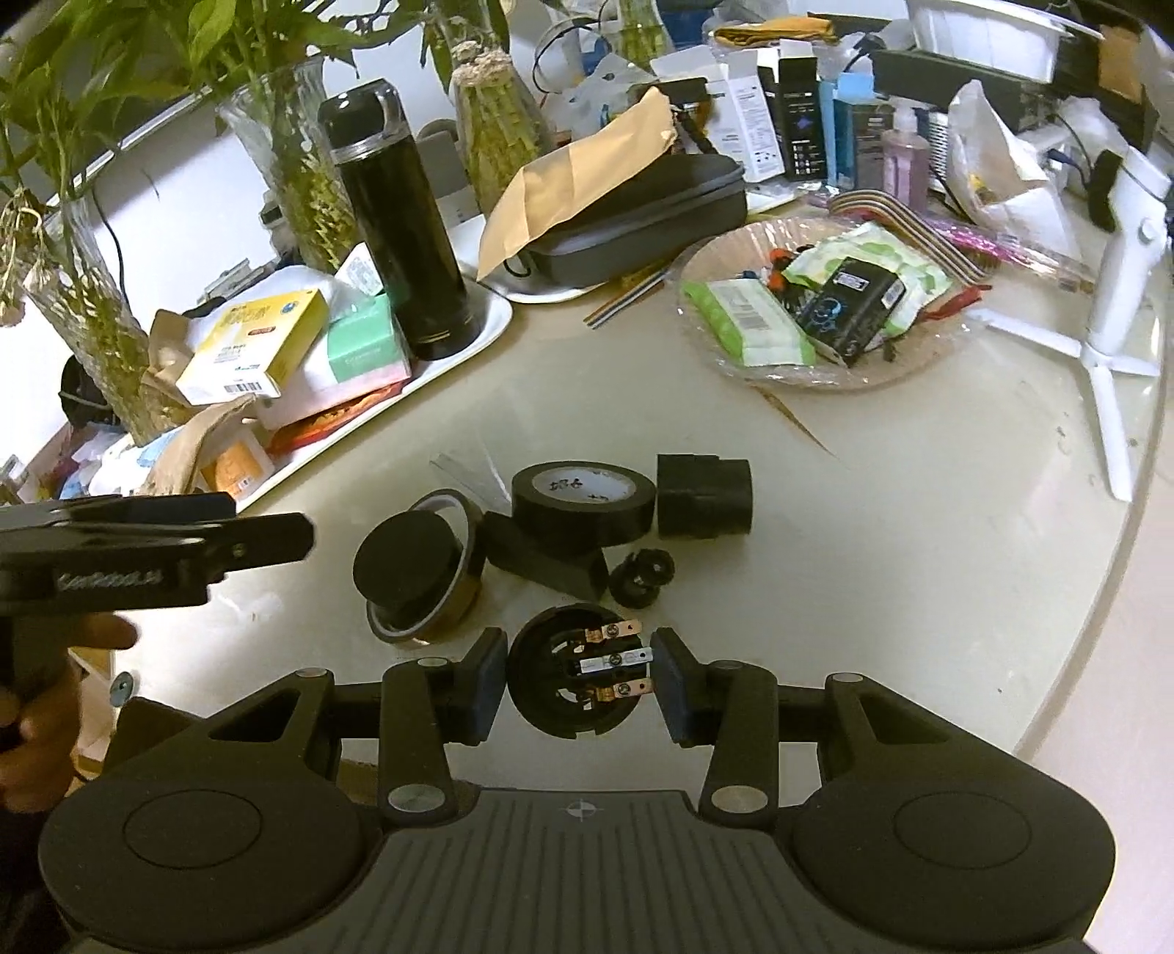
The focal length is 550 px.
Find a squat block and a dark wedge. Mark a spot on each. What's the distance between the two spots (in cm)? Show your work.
Squat block: pixel (705, 495), depth ≈ 25.5 cm
Dark wedge: pixel (546, 561), depth ≈ 26.4 cm
Gap across the image ≈ 8.2 cm
Depth gap = 26.4 - 25.5 = 0.9 cm
Total distance = √(gap across the image² + depth gap²) = √(8.2² + 0.9²) = 8.2 cm
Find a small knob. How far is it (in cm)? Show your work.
Position in the image: (641, 577)
Edges: (624, 559), (659, 594)
Span in the image = √((659 - 624)² + (594 - 559)²) = 49 px
Actual span ≈ 2.4 cm
Distance = focal length · actual span / span in the image = 550 · 2.4 / 49 = 26.9 cm
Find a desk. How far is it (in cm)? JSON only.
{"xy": [916, 588], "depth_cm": 23.6}
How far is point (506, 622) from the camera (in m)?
0.28
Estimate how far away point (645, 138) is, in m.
0.34
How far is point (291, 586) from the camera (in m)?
0.33
